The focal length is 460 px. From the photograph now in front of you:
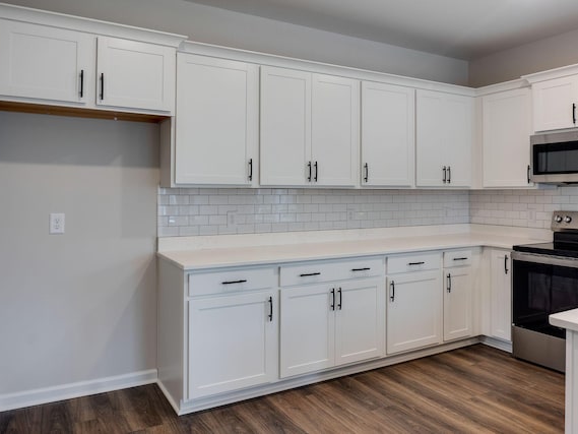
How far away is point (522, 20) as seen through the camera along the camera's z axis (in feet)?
11.6

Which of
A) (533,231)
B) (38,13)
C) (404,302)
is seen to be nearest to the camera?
(38,13)

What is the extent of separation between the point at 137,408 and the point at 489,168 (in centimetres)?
336

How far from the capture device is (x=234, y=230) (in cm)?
329

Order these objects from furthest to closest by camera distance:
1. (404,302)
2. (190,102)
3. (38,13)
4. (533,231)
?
(533,231)
(404,302)
(190,102)
(38,13)

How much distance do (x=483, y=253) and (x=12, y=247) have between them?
136 inches

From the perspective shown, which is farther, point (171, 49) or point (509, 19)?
point (509, 19)

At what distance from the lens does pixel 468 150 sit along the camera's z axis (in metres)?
4.13

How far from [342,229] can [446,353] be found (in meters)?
1.29

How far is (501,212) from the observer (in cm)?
431

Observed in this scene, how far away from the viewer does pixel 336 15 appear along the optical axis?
3.40m

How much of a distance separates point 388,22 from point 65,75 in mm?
2384

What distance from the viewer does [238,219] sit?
3.31 metres

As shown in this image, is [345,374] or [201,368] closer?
[201,368]

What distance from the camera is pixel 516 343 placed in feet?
11.7

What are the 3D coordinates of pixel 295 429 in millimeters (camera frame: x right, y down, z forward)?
(32, 1149, 2476)

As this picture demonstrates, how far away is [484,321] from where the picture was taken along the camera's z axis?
3830 millimetres

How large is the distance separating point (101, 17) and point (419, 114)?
247 centimetres

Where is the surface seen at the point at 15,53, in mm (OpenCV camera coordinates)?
(-1406, -841, 2313)

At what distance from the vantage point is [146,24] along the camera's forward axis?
9.80 ft

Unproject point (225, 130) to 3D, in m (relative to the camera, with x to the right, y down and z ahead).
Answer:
(-0.41, -0.55, 2.93)

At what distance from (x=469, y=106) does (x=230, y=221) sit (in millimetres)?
2430

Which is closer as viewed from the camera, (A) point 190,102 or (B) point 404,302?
(A) point 190,102
